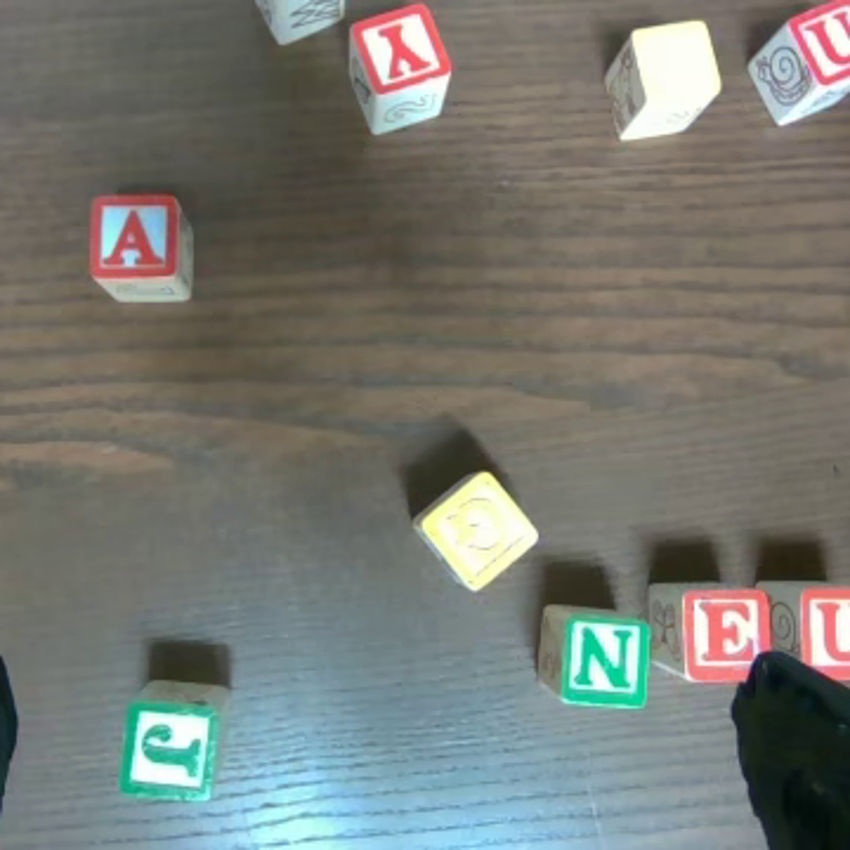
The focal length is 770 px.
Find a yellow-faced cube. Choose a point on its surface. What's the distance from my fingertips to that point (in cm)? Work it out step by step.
Where the fingertips would meet: at (362, 697), depth: about 9.5 cm
Yellow-faced cube: at (475, 530), depth: about 26.0 cm
Ahead = object depth - fingertip depth = 26.0 - 9.5 = 16.5 cm
Right of the fingertips: about 3.7 cm
Down from the fingertips: about 0.2 cm
Total distance = sqrt(ahead^2 + right^2 + down^2) = sqrt(16.5^2 + 3.7^2 + 0.2^2) = 16.9 cm
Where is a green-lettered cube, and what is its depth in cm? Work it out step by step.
Location: (171, 744)
Opposite edges: (127, 735), (218, 745)
Apparent span = sqrt((218 - 127)^2 + (745 - 735)^2) = 92 px
Actual span: about 3.0 cm
Depth = focal length * actual span / apparent span = 770 * 3.0 / 92 = 25.1 cm
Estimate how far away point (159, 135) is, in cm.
30.2
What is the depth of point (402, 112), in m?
0.294
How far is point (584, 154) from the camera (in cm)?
30.9
